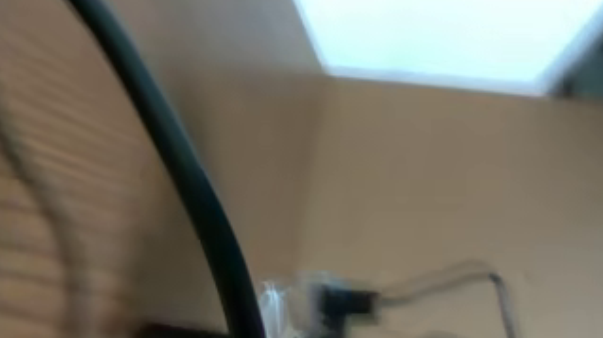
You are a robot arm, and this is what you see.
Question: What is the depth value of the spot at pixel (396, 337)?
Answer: approximately 100.9 centimeters

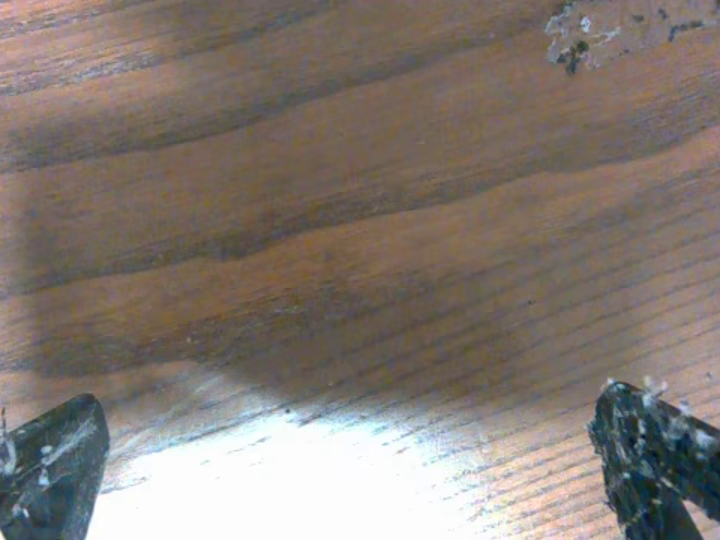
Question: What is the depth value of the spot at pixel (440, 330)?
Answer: approximately 11.3 centimeters

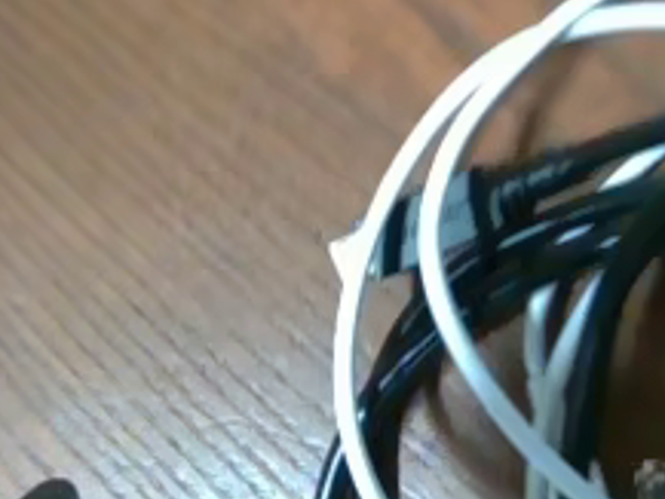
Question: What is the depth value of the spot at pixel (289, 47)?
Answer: approximately 16.6 centimeters

